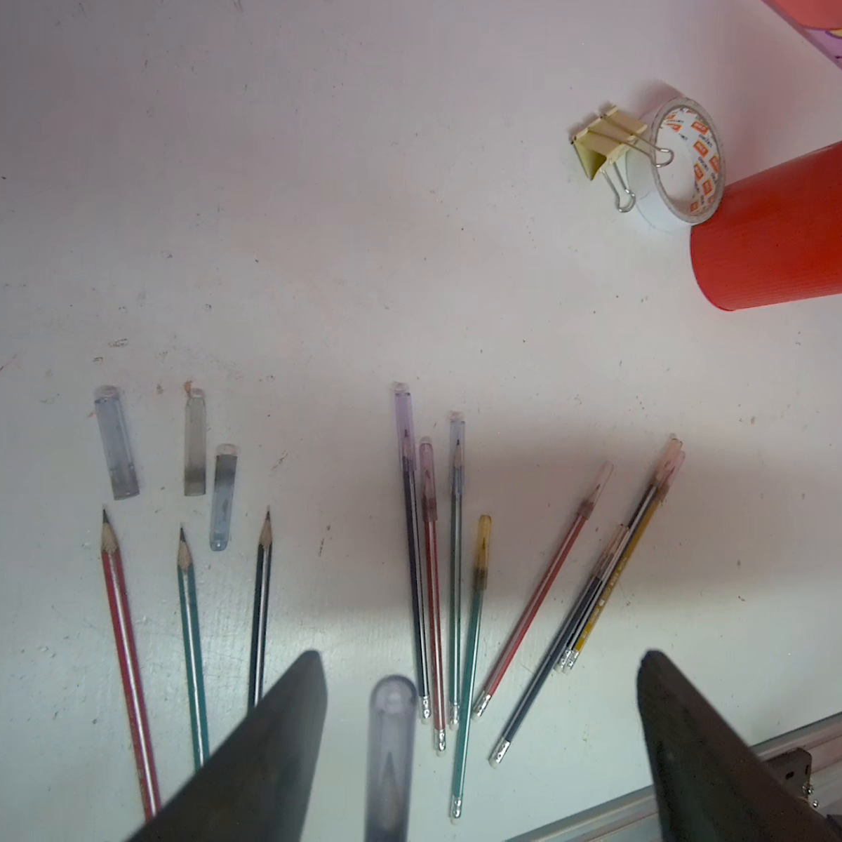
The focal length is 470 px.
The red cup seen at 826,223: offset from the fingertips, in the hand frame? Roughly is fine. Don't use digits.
Twenty-four centimetres right, then five centimetres up, then twenty-nine centimetres forward
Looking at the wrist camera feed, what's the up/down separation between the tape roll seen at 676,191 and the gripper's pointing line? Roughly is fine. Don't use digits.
Six centimetres up
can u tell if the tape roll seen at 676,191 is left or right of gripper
Right
